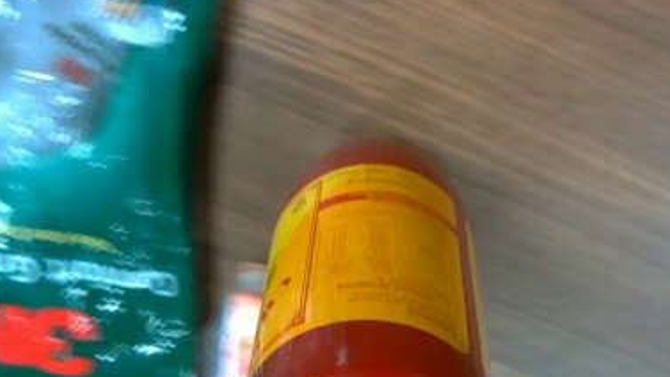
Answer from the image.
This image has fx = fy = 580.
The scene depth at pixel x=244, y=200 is 218 mm.
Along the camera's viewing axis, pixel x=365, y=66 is 200 mm out.
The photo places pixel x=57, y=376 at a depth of 230 mm.
